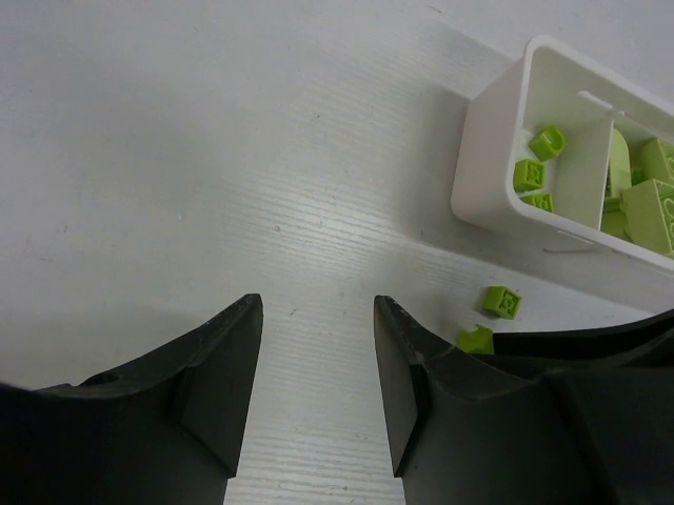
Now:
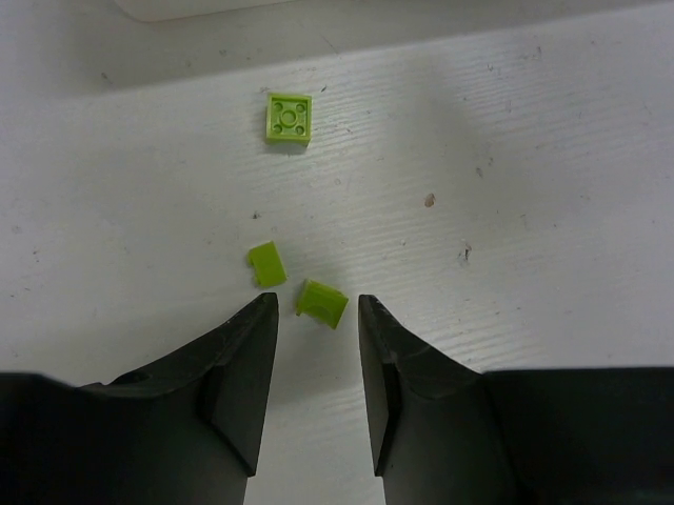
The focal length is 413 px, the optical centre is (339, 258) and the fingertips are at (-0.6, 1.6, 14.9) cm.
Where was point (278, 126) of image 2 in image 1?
[499, 305]
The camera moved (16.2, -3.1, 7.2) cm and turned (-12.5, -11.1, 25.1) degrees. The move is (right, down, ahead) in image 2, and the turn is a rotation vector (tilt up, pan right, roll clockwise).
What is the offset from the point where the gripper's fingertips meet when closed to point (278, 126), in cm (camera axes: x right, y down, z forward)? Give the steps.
In image 1: (499, 305)
Lens distortion: small
Corrected for the turn = (499, 305) rotated by (12.5, 11.1, -25.1) degrees = (587, 117)
Shift in x = 587 − 278 = 309 px
Pixels from centre = 587 − 339 = 248 px
Depth = (focal length × move right − pixels from centre × move ahead) ÷ shift = (413 × 16.2 − 248 × 7.2) ÷ 309 = (6690.6 − 1785.6) ÷ 309 = 4905 ÷ 309 = 15.9 cm
Right of the camera = (x − centre x) × depth ÷ focal length = (278 − 339) × 15.9 ÷ 413 = -2.3 cm
Down from the camera = (y − centre y) × depth ÷ focal length = (126 − 258) × 15.9 ÷ 413 = -5.1 cm
From the fingertips = (right, down, depth) − fingertips = (-2.3, -5.1, 15.9) − (-0.6, 1.6, 14.9) = (-1.7, -6.7, 1.0) cm
Would the fingertips close on that exact spot? no
